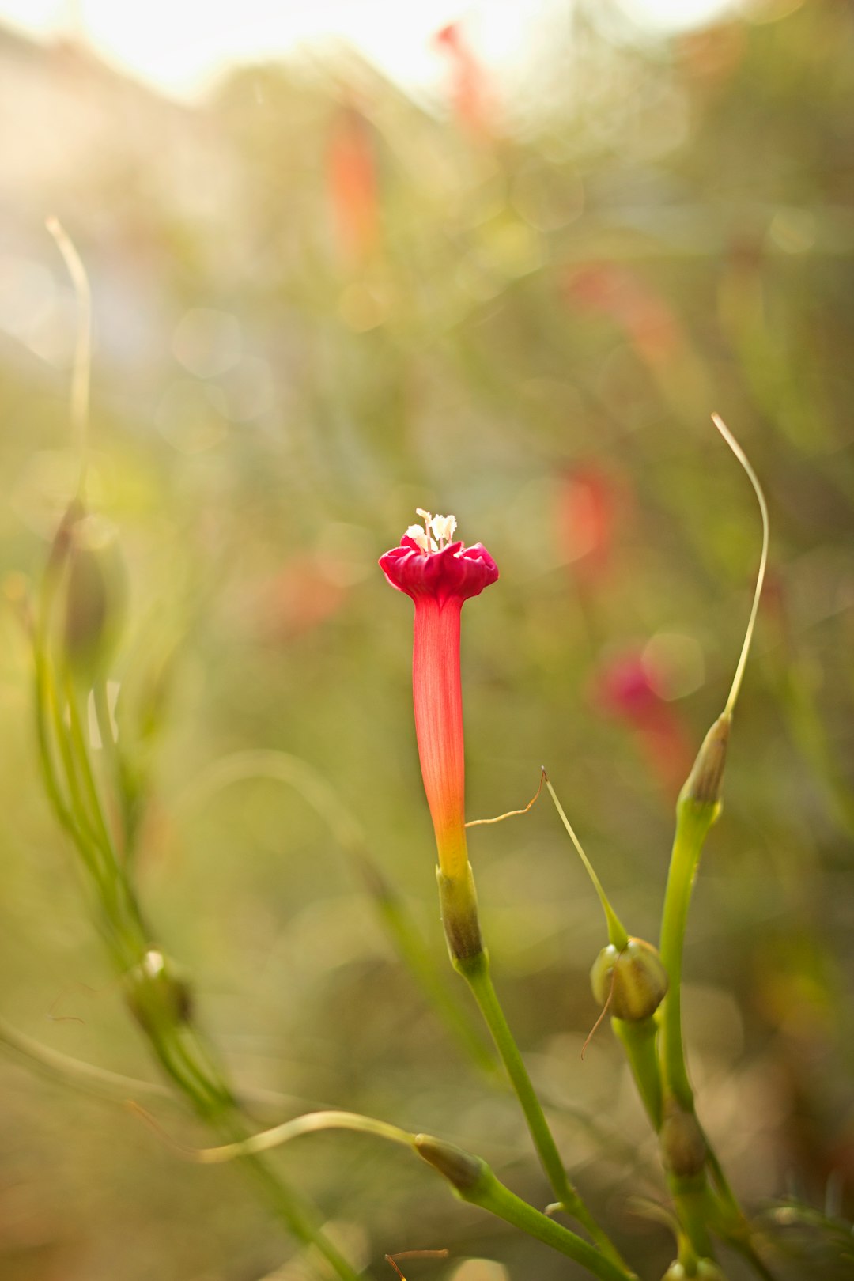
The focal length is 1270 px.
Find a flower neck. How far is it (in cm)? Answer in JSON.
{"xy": [440, 725], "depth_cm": 11.0}
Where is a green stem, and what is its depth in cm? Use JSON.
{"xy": [530, 1101], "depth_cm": 10.6}
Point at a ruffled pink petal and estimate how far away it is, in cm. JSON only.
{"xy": [440, 570], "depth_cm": 10.9}
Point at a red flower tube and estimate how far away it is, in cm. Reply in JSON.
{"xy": [440, 692], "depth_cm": 11.0}
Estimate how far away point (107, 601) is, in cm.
15.0
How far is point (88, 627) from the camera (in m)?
0.146
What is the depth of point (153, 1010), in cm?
13.1
